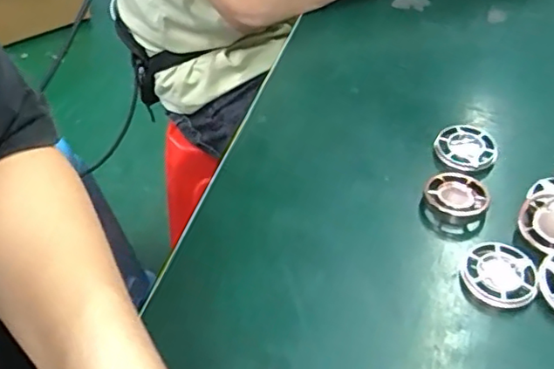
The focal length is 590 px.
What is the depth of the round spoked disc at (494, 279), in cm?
33.6
